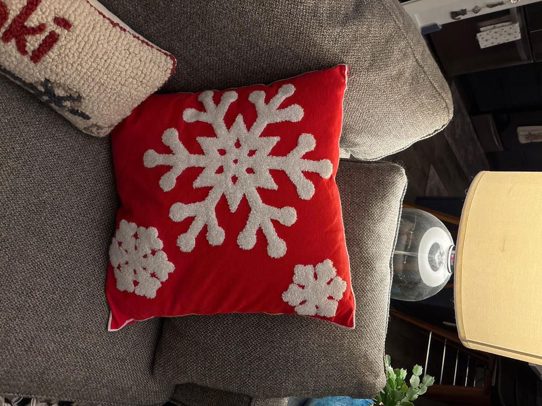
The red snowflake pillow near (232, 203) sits 42 inches from the camera.
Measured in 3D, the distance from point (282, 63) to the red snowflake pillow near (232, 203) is 11 inches.
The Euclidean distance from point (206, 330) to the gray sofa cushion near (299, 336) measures 7 inches.
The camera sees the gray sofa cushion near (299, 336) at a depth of 45 inches.
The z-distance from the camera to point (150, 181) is 43 inches.
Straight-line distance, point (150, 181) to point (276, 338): 15 inches.
